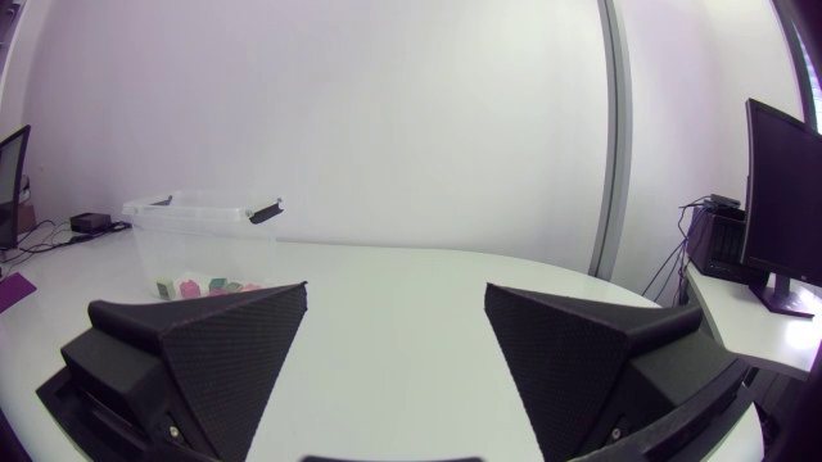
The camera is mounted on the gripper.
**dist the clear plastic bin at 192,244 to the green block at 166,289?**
0.145 metres

